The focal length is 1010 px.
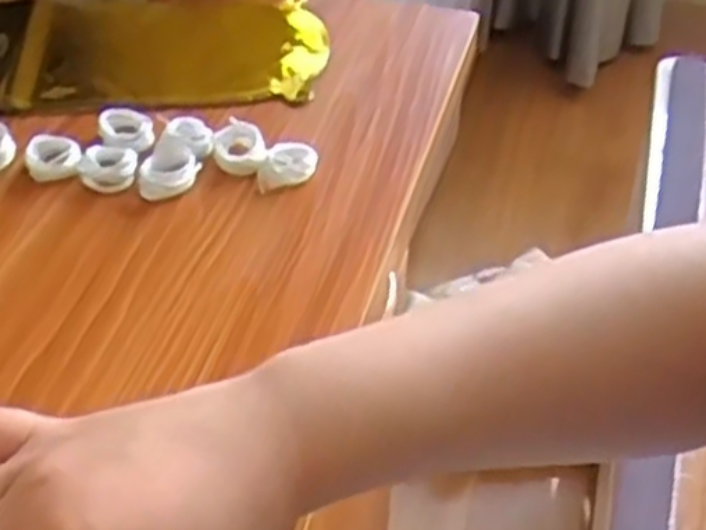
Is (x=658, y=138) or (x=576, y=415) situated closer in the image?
(x=576, y=415)

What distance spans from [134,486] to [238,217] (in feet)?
0.723

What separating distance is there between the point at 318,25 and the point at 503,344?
30.9 cm

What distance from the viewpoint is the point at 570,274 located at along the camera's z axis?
394mm

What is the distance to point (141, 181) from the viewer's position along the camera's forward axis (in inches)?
20.30

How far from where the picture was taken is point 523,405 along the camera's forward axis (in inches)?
15.52

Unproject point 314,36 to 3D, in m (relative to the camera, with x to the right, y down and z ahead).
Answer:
(-0.024, -0.141, 0.624)

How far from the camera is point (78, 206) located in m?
0.509

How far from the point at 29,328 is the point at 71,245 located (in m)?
0.054

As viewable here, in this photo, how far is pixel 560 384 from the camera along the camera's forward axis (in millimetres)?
399

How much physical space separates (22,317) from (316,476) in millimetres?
180

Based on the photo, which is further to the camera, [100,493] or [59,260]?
[59,260]

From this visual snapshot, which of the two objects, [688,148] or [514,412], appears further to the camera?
[688,148]

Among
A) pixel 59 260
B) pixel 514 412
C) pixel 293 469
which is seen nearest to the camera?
pixel 293 469

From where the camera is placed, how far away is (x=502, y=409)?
1.281 ft

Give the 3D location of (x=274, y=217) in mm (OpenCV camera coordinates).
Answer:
(-41, -24, 519)

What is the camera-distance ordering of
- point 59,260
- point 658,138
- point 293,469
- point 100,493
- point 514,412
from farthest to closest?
point 658,138
point 59,260
point 514,412
point 293,469
point 100,493

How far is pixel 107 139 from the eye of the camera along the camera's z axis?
0.542 meters

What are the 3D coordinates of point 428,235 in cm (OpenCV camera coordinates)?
(13.3, -5.1, 177.5)

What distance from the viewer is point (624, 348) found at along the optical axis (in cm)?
40.3

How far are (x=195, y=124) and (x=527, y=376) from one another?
0.808 ft

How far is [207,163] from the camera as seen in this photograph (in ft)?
1.736

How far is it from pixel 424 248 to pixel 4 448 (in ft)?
4.807
